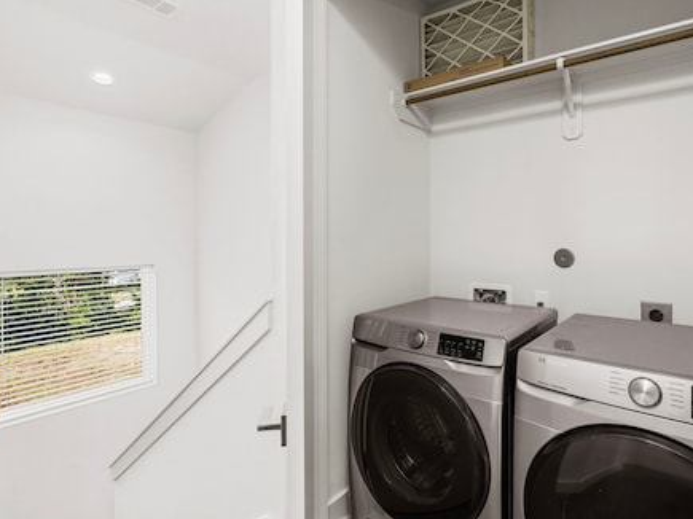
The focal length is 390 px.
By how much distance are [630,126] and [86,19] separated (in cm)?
314

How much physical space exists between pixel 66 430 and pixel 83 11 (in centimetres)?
317

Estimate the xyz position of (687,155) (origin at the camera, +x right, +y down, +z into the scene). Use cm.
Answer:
(117, -36, 118)

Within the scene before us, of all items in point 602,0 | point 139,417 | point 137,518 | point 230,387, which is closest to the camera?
point 602,0

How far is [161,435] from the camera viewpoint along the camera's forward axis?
7.97ft

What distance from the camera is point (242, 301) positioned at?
3.71m

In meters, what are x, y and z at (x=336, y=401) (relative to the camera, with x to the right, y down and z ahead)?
(-0.02, 0.49, 1.41)

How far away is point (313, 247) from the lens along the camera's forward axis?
1291 mm

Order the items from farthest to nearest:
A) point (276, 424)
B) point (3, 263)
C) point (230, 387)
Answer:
1. point (3, 263)
2. point (230, 387)
3. point (276, 424)

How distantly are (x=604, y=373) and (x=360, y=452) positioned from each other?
781 mm

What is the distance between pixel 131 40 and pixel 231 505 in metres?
3.00

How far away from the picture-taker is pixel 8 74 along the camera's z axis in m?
3.05

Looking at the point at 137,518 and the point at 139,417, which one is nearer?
the point at 137,518

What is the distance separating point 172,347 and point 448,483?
12.1 feet

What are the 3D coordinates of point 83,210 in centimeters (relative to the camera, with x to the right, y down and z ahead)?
(-219, -44, 366)

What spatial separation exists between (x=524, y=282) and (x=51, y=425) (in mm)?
3849

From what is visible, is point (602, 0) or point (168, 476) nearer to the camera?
point (602, 0)

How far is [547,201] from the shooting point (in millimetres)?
1495

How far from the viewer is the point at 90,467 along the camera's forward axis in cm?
372

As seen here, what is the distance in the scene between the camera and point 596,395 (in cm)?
82

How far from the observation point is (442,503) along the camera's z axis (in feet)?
3.62

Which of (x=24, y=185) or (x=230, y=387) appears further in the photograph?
(x=24, y=185)

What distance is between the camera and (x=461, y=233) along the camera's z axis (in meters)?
1.76
